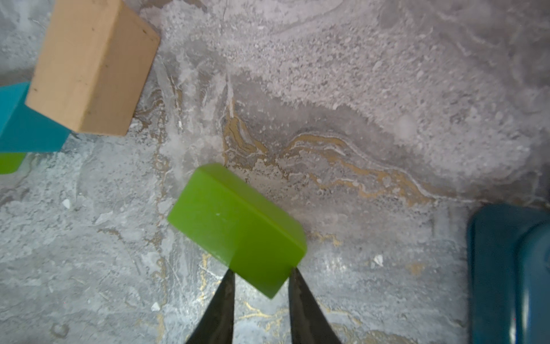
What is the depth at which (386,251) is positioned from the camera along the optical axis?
111 millimetres

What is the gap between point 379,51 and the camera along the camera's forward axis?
0.103m

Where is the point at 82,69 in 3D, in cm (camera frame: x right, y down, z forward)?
(-8.2, -4.3, 8.7)

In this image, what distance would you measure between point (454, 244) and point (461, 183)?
0.032 m

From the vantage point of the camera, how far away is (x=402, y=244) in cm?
11.0

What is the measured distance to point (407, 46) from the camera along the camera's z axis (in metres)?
0.102

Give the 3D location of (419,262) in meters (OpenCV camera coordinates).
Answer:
(0.090, 0.050, 0.110)

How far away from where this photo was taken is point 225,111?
11.2cm

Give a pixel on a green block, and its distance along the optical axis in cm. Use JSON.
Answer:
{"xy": [237, 229], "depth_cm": 8.6}

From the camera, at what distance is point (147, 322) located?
128 mm

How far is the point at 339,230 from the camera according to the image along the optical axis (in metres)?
0.113

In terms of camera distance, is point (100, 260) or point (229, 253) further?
point (100, 260)

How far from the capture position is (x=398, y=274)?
112mm

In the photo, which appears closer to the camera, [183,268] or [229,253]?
[229,253]

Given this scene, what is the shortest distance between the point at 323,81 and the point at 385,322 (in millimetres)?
137

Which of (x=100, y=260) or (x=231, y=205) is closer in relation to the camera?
(x=231, y=205)

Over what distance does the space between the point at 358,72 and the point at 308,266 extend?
0.108 metres

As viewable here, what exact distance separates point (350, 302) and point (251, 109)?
0.402 feet
